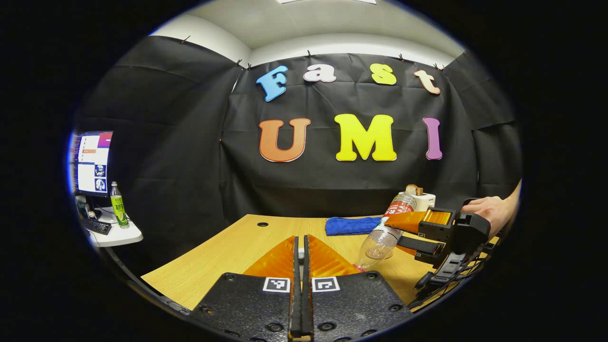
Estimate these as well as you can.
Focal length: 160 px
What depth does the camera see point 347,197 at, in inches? 29.4 in
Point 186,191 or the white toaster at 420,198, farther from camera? point 186,191
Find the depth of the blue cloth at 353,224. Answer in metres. 0.604 m
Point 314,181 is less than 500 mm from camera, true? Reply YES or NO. NO
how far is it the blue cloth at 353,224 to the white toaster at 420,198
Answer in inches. 12.8 in
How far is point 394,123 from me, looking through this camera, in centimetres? 71.0 cm
